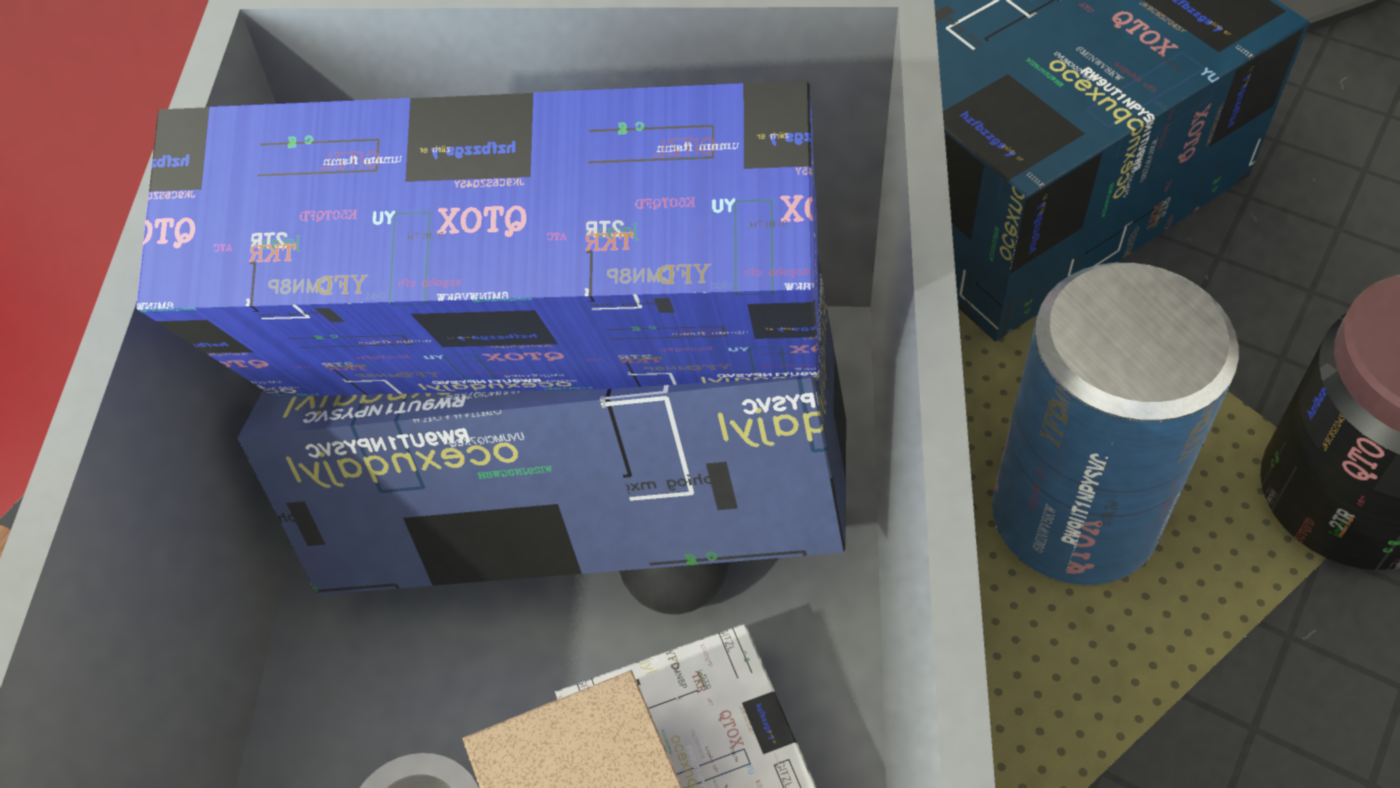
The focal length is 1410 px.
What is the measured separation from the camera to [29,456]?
1.378 meters

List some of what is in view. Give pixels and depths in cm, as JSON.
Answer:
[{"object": "box", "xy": [491, 240], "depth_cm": 37.5}]

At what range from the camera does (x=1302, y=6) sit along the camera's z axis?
72.4cm

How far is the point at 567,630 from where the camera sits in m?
0.543

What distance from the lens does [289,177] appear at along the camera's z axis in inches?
15.18

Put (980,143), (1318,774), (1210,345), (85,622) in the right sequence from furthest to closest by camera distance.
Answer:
(980,143) > (1318,774) > (1210,345) > (85,622)

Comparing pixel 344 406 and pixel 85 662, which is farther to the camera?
pixel 344 406

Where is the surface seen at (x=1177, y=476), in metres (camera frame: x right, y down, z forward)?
(0.166, 0.029, 0.490)

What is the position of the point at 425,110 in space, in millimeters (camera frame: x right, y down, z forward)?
(-75, -78, 386)

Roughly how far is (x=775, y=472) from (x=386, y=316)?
14.7 centimetres

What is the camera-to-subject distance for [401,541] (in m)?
0.504

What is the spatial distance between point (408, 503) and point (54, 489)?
0.128m

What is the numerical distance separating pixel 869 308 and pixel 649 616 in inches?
6.97

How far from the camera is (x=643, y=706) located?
44.6 cm

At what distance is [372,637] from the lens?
545 mm

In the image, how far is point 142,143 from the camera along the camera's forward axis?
162.5cm

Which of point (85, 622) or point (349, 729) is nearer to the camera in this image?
point (85, 622)

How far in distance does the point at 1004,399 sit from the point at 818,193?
0.121m
